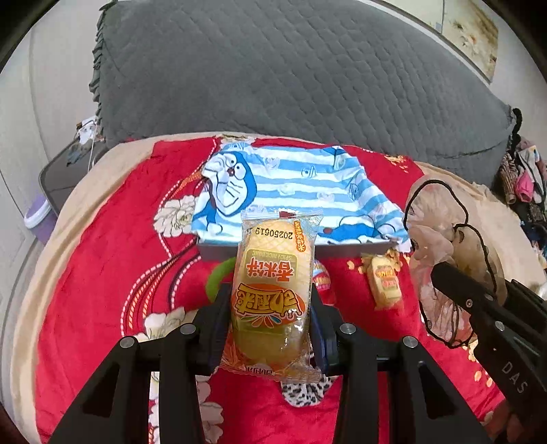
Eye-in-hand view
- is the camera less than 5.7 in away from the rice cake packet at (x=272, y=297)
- yes
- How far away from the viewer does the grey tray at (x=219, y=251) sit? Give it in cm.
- 28.4 cm
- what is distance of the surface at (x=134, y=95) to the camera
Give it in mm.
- 471 mm
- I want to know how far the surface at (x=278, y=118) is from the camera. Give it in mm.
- 595 mm
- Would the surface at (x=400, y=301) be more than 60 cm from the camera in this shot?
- no
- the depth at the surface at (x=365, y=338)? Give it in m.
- 0.070 m
